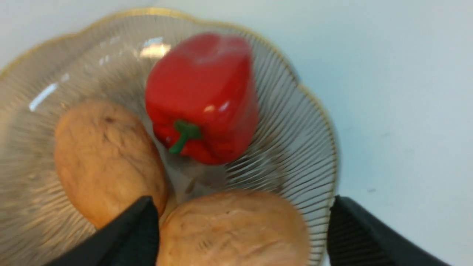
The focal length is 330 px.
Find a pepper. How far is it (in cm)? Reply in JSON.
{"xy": [202, 109], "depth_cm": 20.6}
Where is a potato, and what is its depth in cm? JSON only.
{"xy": [109, 163], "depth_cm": 19.5}
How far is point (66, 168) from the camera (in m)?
0.201
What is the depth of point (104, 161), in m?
0.196
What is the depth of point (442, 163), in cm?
28.6
